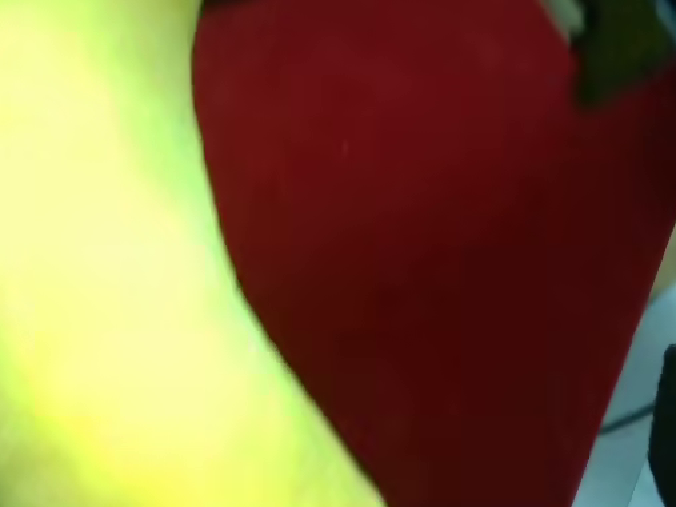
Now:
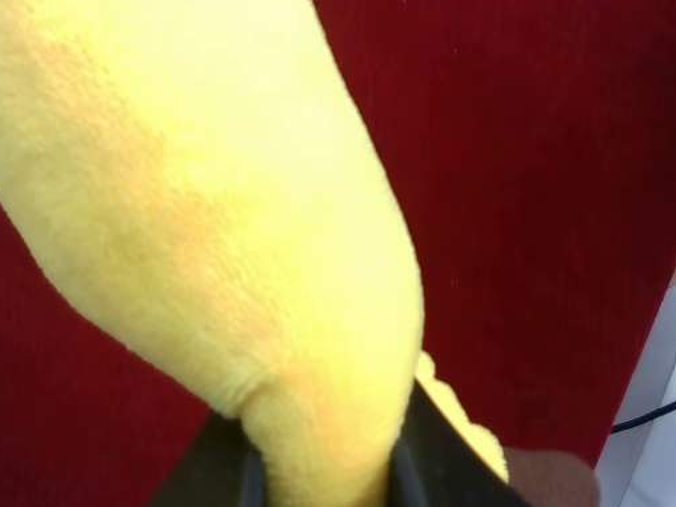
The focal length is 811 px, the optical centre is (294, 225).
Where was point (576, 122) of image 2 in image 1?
[567, 112]
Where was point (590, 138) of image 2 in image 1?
[580, 126]
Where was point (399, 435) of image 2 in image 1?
moved
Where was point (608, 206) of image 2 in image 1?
[600, 189]
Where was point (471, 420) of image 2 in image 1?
moved
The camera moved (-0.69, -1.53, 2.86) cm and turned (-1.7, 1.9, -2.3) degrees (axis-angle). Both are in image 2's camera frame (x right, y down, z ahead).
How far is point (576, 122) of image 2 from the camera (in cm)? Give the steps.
Same point in image 1: (567, 112)
Lens distortion: small
Corrected for the turn = (567, 112) rotated by (1.7, -1.9, 2.3) degrees = (543, 99)
Parallax in x = 543 - 576 = -33 px
Pixels from centre = 543 - 294 = 249 px
Depth = (focal length * move right - pixels from centre * move ahead) / parallax = (811 * (-0.69) - 249 * 2.86) / (-33) = (-559.59 - 712.14) / (-33) = -1271.73 / (-33) = 38.5 cm
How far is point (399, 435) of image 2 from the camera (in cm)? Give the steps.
Same point in image 1: it moved, so can't triangulate
Depth ≈ 9.3 cm
